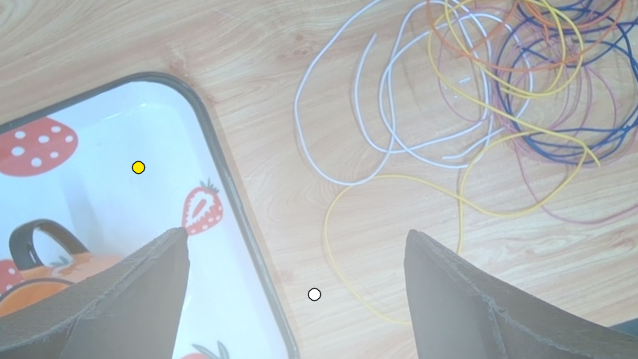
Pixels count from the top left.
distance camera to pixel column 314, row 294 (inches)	14.6
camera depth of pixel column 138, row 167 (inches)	14.0
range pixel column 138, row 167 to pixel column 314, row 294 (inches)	6.4
